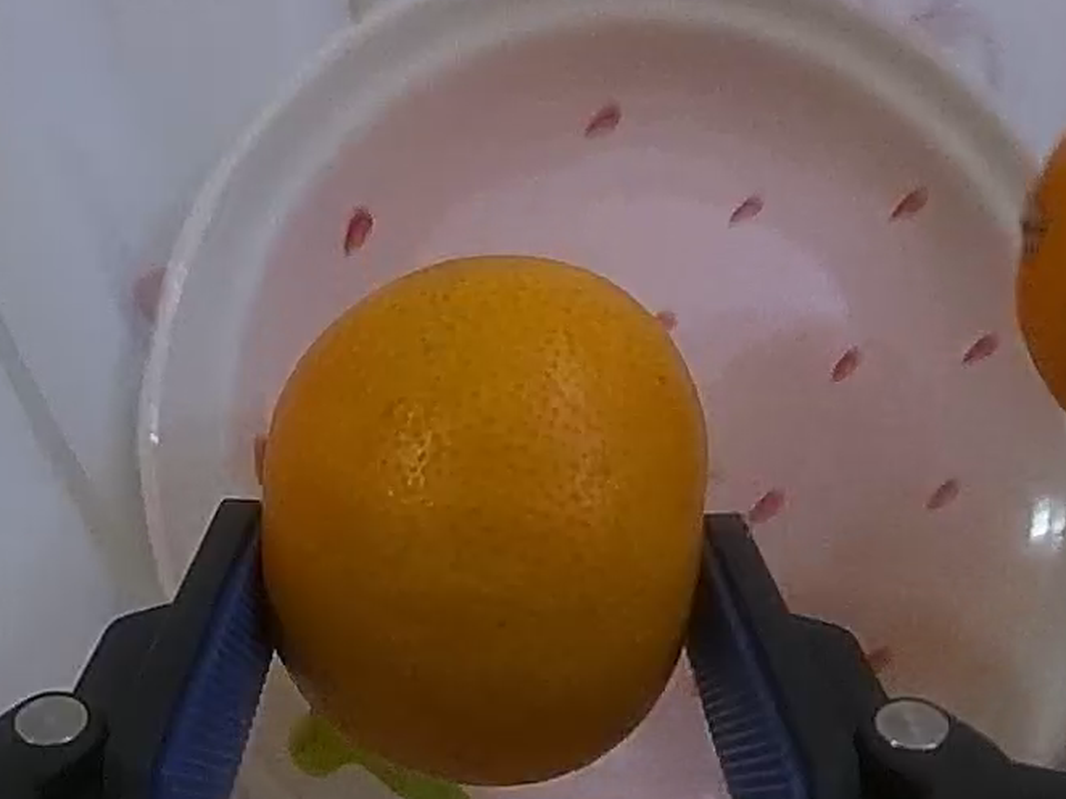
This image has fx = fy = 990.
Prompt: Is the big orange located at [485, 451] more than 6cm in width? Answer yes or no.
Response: no

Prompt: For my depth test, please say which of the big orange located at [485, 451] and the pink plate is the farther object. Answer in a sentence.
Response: For the big orange located at [485, 451] versus the pink plate, the deeper object is the pink plate.

